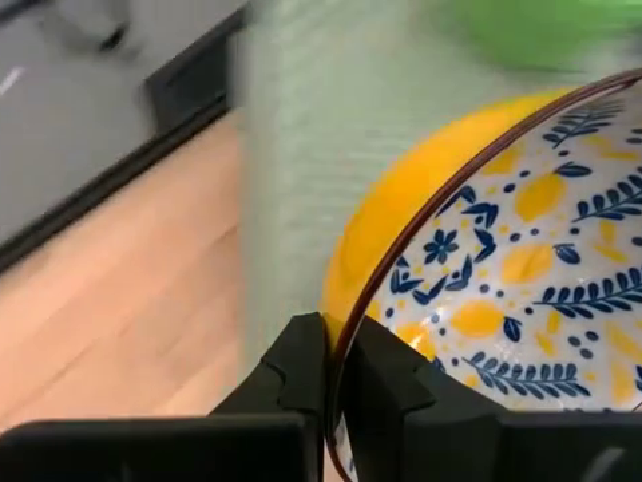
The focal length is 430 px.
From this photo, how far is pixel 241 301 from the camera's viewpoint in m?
0.473

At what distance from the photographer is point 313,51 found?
0.242m

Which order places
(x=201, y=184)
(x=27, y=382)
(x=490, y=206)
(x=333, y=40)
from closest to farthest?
(x=490, y=206), (x=333, y=40), (x=27, y=382), (x=201, y=184)

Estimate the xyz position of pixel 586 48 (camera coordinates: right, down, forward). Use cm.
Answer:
(13.7, -10.0, 23.6)

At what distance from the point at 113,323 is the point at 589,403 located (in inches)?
16.40

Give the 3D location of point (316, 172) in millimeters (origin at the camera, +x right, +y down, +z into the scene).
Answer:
(-3, -35, 221)

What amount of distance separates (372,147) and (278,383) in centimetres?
18.4

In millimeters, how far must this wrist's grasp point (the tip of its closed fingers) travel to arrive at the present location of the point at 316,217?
110

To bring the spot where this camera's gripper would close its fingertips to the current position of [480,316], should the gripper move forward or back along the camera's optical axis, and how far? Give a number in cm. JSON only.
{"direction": "forward", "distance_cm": 4.5}

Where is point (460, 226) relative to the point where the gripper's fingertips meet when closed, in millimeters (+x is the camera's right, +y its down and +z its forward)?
(43, -25, 31)

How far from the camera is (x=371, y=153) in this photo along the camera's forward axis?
0.231 meters

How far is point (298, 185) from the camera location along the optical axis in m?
0.218

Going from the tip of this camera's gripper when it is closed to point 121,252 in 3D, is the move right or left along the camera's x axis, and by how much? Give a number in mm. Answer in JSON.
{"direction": "left", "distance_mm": 219}

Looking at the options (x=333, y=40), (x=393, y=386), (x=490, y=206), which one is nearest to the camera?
(x=393, y=386)

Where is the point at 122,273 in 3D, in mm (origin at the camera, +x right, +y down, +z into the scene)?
(-214, 35, 449)

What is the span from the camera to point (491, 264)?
0.153 metres

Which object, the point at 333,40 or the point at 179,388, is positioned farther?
the point at 179,388

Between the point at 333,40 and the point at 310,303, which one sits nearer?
the point at 310,303

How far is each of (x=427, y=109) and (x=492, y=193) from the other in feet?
0.407

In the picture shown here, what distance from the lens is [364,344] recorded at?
0.269ft

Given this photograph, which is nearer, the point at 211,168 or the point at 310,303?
the point at 310,303

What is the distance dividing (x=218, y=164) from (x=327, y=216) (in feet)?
1.108

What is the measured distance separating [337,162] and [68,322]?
353mm

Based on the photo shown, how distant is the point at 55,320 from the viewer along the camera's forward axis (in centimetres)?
41.7

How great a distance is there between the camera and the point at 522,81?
266mm

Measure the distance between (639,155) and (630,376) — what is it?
0.235 feet

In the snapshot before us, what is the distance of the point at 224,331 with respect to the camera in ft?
1.506
